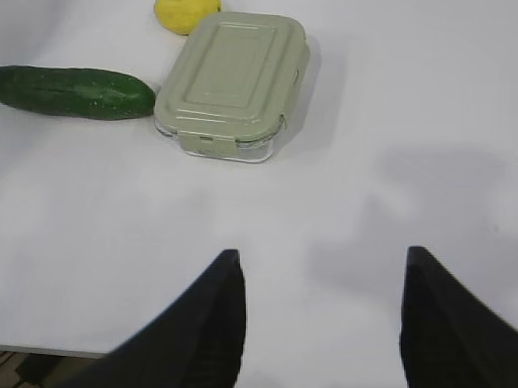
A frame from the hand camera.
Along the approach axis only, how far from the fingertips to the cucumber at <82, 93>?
33.2 cm.
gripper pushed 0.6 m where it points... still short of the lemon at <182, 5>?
No.
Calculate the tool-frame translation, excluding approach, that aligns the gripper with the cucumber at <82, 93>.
Left 20.1 cm; down 3.9 cm.
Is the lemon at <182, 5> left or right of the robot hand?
Left.
